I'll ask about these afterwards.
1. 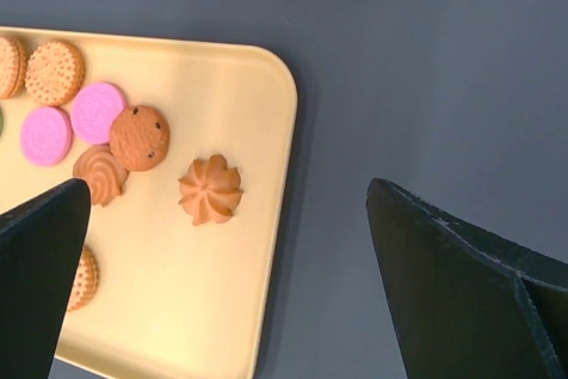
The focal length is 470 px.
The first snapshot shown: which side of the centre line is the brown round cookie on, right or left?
left
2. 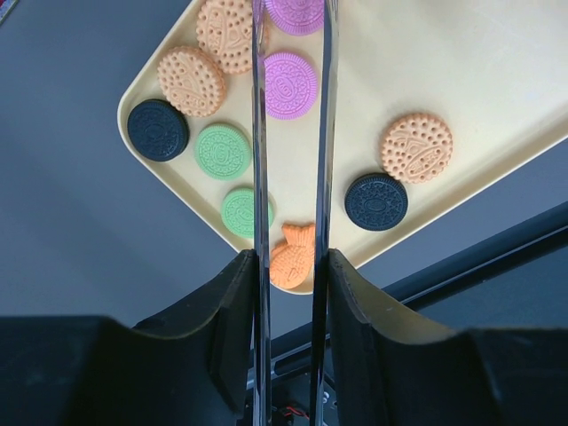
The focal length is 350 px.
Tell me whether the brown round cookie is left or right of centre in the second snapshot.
right
